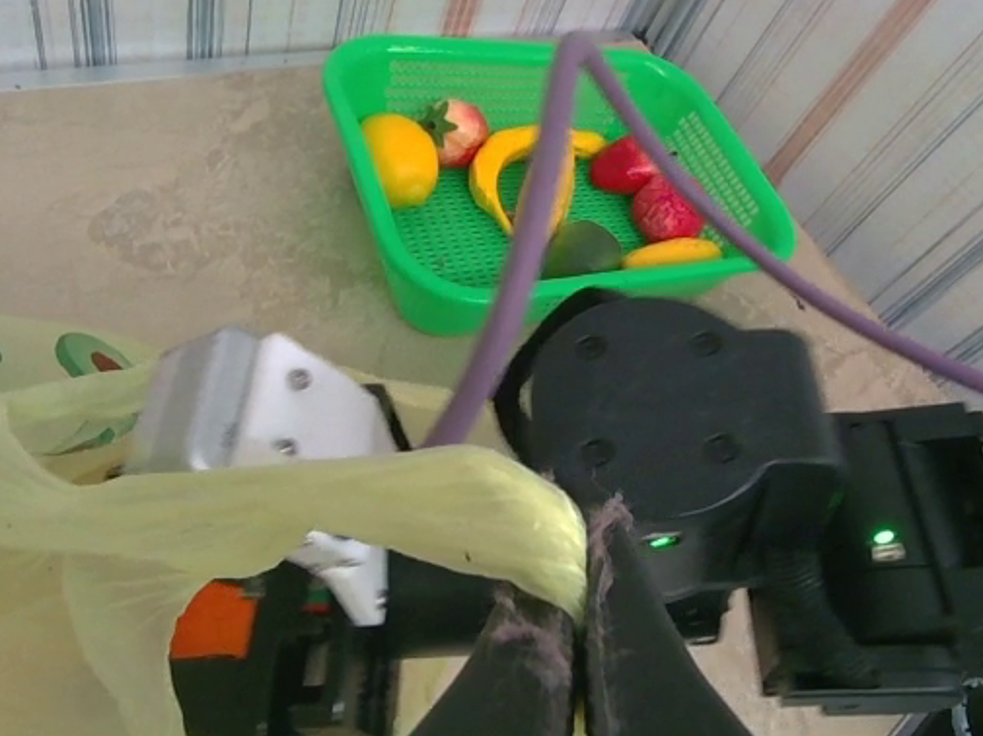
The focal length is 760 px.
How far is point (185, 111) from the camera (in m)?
0.609
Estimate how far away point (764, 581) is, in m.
0.192
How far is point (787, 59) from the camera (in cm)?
87.7
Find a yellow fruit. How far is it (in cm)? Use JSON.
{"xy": [401, 147], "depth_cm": 59.3}
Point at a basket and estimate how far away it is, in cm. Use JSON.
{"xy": [444, 250], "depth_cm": 62.0}
